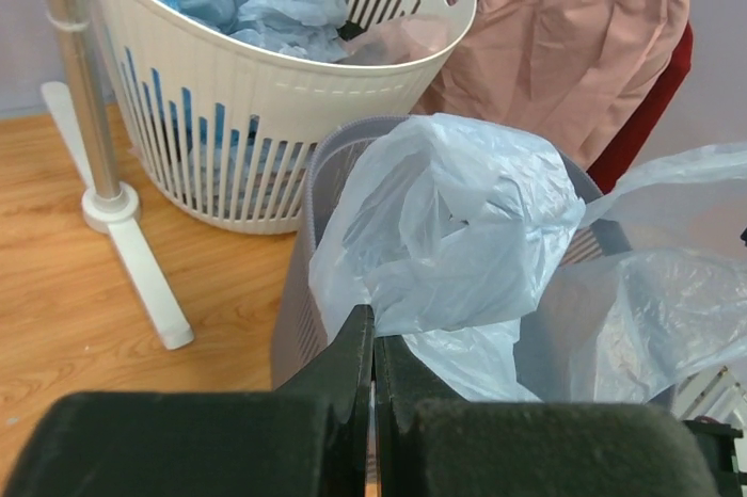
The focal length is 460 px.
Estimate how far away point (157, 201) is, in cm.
55.6
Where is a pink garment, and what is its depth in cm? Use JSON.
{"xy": [557, 63], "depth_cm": 48.3}
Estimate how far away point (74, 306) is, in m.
0.471
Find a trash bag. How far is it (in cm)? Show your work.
Location: (654, 311)
Edges: (666, 158), (666, 388)
Span in pixels = 388 - 158 = 230 px
True span ≈ 12.6 cm
Depth = focal length * true span / span in pixels = 460 * 12.6 / 230 = 25.2 cm
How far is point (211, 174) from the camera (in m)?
0.436
